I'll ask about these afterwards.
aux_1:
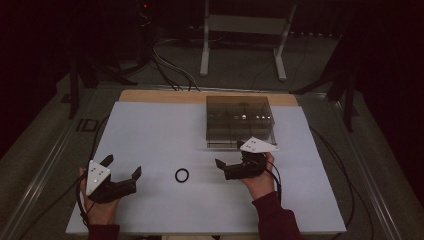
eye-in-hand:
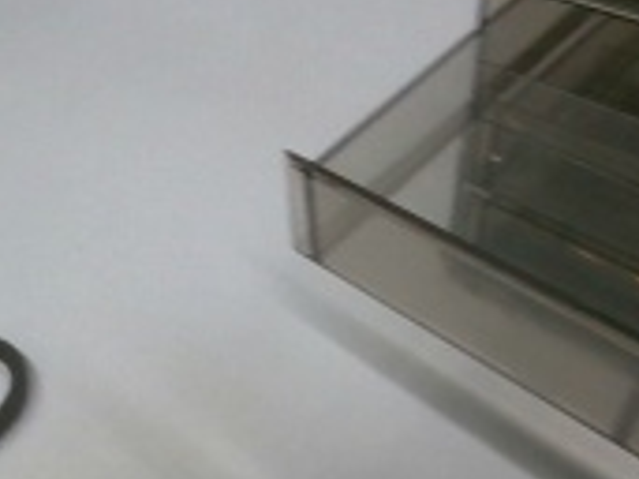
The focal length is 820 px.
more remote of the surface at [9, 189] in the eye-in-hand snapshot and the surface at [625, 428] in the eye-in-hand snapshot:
surface at [9, 189] in the eye-in-hand snapshot
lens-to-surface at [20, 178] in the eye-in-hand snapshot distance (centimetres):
32
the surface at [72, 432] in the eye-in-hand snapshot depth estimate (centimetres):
23
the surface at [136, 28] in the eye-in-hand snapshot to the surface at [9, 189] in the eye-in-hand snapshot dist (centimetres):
13
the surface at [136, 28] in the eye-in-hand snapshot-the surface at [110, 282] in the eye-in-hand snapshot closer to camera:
surface at [110, 282] in the eye-in-hand snapshot
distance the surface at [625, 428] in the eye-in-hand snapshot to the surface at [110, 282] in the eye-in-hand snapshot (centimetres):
18
